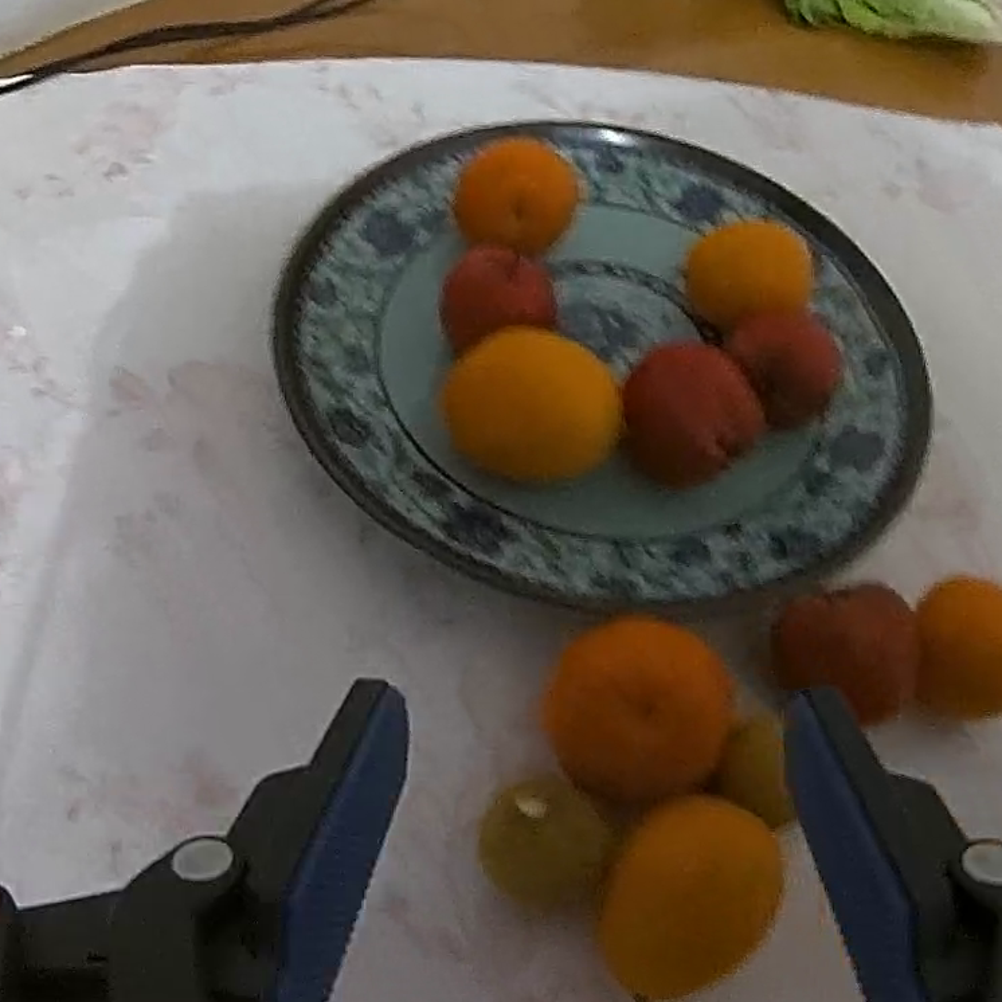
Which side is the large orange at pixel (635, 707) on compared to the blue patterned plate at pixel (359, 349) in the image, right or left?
right

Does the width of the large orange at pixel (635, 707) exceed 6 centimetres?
Nope.

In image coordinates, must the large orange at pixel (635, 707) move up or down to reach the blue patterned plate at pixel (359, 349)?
up

